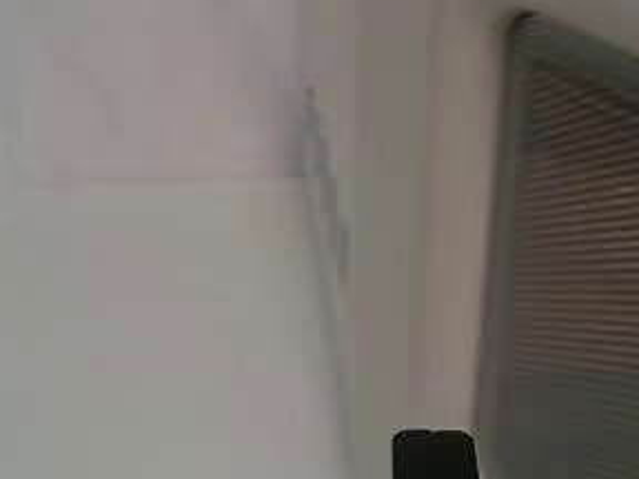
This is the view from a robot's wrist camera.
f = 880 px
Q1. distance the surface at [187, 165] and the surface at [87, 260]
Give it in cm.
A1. 11 cm

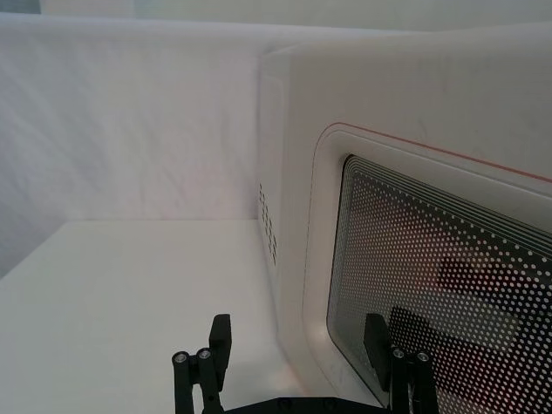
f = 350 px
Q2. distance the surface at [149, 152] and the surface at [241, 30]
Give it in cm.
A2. 22 cm

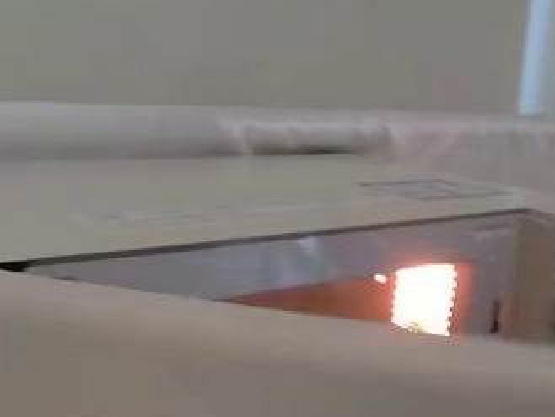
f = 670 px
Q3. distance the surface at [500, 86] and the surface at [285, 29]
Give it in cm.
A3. 45 cm

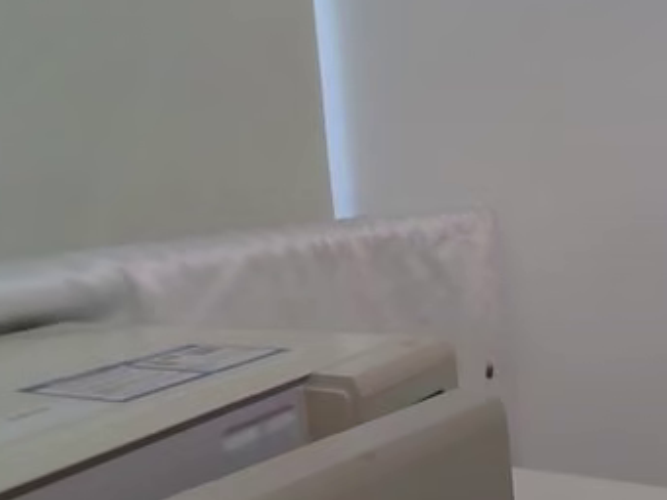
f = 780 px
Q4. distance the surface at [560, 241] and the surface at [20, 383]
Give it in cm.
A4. 70 cm

